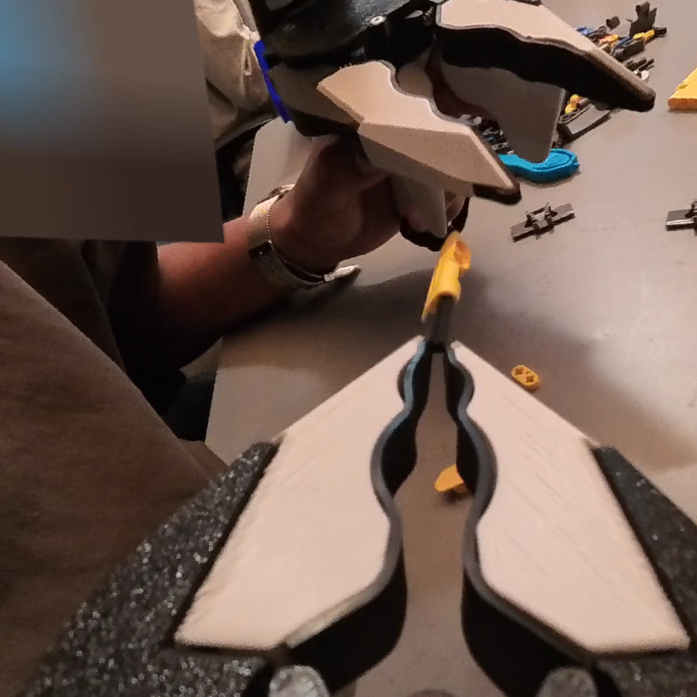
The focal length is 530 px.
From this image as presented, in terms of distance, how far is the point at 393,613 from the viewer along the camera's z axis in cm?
6.9

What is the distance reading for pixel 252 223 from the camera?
0.36m

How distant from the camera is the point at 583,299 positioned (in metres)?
0.25

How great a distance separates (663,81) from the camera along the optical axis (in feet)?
1.16

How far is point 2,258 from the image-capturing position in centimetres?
31.4

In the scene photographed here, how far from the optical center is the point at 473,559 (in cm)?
7.1

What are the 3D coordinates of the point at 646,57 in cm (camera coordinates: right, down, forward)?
(23.1, -22.0, 38.8)

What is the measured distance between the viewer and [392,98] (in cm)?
19.7

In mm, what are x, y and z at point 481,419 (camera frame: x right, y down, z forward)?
(27, 14, 98)

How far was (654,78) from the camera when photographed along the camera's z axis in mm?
362

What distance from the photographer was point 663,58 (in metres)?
0.38

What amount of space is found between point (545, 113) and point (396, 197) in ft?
0.29

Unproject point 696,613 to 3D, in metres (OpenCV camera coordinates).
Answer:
(0.044, 0.034, 0.057)
